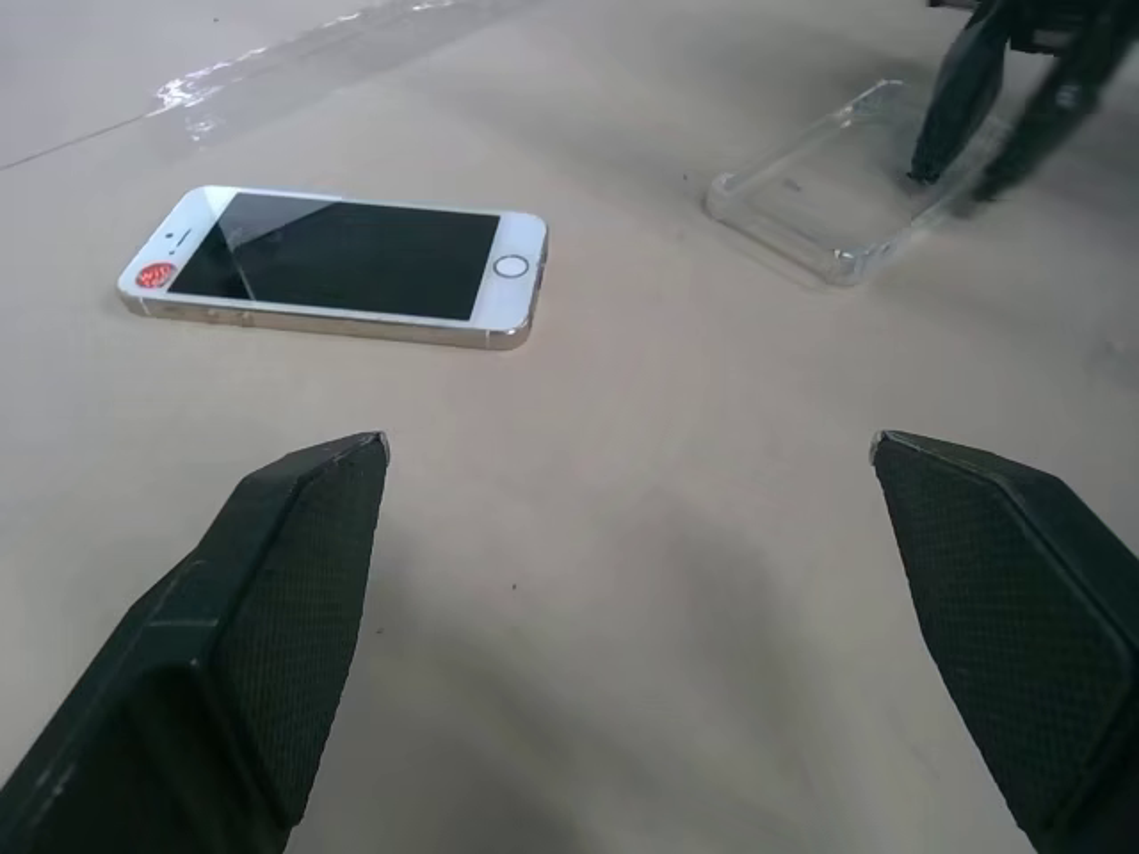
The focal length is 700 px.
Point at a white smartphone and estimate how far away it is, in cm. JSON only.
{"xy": [239, 257], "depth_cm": 20.0}
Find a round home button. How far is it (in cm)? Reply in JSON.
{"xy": [511, 267], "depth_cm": 20.2}
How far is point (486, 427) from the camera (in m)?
0.17
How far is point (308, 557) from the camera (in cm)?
7.2
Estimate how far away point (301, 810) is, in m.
0.07
